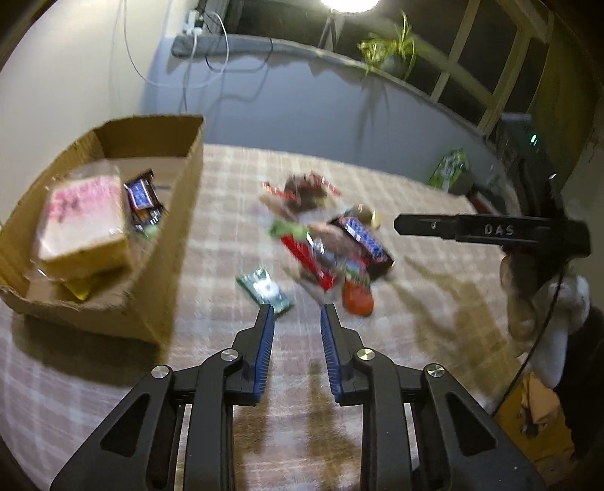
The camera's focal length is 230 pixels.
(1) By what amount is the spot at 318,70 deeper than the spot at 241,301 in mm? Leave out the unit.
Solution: 383
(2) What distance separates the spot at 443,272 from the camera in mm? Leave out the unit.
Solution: 258
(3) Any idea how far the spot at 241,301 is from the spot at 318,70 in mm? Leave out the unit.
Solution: 708
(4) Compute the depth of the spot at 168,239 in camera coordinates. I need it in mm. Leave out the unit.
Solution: 135
